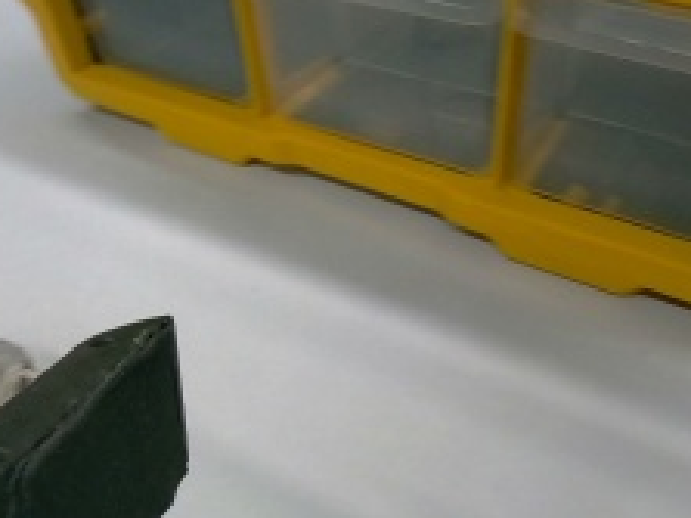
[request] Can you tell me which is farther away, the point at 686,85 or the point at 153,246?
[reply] point at 153,246
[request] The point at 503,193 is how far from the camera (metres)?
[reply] 0.263
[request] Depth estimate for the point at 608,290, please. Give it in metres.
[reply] 0.248
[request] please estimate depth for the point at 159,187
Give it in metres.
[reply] 0.330
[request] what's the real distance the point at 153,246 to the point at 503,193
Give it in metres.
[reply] 0.148
